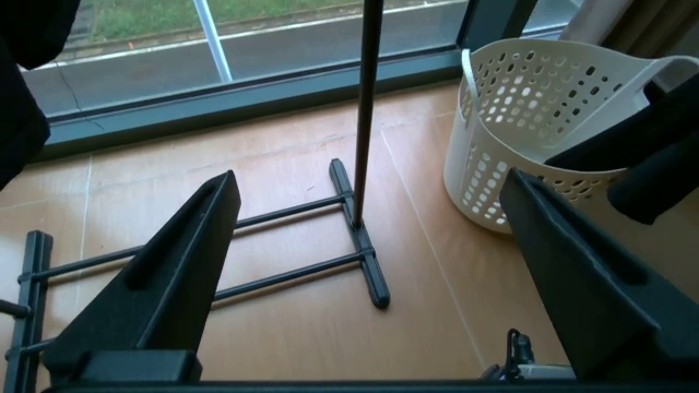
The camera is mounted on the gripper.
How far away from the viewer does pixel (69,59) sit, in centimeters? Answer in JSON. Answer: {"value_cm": 89.3}
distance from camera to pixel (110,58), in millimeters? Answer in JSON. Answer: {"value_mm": 920}
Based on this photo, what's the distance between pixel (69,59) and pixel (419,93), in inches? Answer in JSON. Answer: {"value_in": 38.3}
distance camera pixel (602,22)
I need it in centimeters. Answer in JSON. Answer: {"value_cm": 83.7}
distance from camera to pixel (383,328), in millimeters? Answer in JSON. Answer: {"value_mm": 763}
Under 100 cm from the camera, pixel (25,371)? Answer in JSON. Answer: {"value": true}
